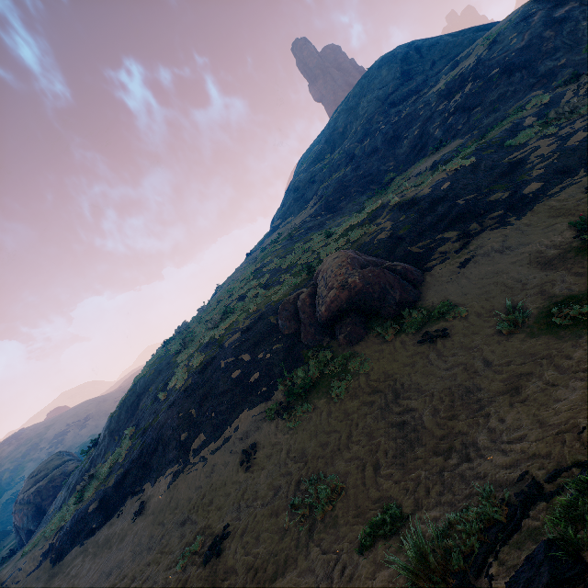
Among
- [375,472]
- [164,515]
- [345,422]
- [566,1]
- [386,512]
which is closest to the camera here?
[386,512]

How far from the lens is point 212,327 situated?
1816cm

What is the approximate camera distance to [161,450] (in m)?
12.2

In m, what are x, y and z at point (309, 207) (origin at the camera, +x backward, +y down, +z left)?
(-30.89, -9.12, -1.59)

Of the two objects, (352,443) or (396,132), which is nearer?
(352,443)

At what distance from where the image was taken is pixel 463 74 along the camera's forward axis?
2319cm

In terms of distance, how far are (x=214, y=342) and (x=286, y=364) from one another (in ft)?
19.1

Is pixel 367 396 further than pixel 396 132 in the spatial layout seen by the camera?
No

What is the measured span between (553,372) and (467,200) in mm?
10053

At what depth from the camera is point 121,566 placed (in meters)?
8.20

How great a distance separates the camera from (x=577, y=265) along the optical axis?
6262 mm

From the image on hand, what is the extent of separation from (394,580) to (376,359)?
5743 mm

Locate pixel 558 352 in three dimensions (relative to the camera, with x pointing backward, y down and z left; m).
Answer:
(-4.52, 0.90, -4.06)

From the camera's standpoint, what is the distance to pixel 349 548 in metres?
3.80

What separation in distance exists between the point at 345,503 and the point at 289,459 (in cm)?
267

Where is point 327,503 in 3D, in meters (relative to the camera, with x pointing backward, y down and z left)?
(-4.85, 3.46, -0.55)

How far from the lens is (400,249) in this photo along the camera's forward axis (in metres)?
12.4

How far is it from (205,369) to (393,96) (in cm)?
3461

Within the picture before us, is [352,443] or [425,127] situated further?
[425,127]

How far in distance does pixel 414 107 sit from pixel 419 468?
102 ft

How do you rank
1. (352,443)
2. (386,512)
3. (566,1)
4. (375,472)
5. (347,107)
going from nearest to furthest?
(386,512) < (375,472) < (352,443) < (566,1) < (347,107)

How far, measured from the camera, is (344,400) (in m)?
7.75

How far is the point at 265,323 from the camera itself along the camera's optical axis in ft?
45.3
